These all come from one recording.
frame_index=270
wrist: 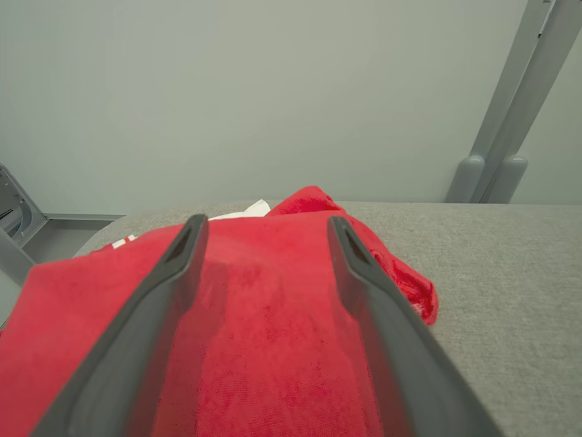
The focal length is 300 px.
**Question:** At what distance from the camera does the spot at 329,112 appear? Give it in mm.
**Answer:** It's roughly 468 mm from the lens.

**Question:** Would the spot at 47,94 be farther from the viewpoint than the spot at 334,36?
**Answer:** yes

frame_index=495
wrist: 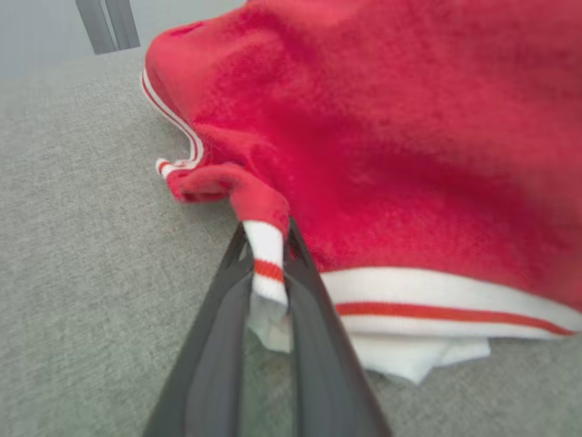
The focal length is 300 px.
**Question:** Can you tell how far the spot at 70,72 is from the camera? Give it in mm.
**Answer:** 191 mm from the camera.

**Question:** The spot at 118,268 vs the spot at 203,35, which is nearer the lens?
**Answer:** It looks like the spot at 118,268 is nearer.

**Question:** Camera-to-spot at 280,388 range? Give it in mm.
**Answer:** The camera is 92 mm from the spot at 280,388.

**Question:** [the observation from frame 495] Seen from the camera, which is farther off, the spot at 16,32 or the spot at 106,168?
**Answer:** The spot at 16,32 sits farther back.

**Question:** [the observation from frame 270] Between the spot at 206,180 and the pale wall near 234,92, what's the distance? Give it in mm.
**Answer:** I get 192 mm.

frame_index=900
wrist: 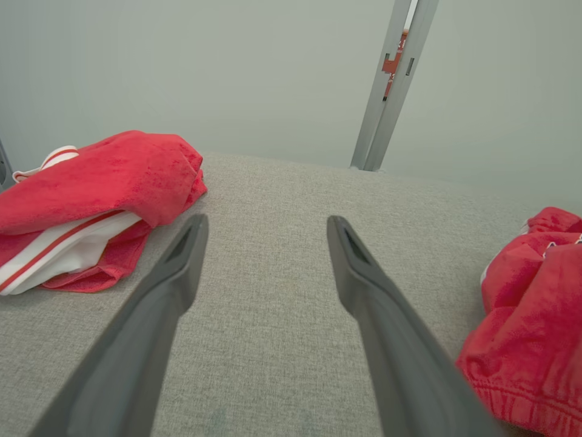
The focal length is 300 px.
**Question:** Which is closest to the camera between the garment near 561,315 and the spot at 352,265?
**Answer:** The spot at 352,265.

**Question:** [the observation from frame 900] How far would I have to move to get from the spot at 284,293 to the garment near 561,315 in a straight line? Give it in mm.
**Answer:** I get 162 mm.

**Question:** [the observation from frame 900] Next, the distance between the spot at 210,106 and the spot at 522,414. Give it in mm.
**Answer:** Just about 697 mm.

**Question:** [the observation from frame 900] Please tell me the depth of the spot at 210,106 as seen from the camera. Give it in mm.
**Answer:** 671 mm, roughly.

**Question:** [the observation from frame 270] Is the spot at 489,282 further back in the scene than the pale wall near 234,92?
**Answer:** no

